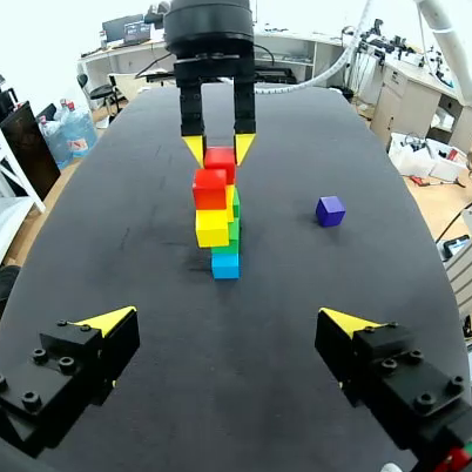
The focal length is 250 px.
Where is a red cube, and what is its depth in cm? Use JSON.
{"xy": [208, 187], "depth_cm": 22.4}
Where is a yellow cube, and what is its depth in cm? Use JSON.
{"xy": [210, 227], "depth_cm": 23.1}
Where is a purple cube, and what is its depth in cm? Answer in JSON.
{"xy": [330, 210], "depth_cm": 31.7}
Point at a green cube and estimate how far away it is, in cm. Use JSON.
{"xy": [231, 251], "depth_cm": 27.2}
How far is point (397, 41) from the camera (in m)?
1.279
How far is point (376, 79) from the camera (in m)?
1.917
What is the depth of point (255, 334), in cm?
24.7
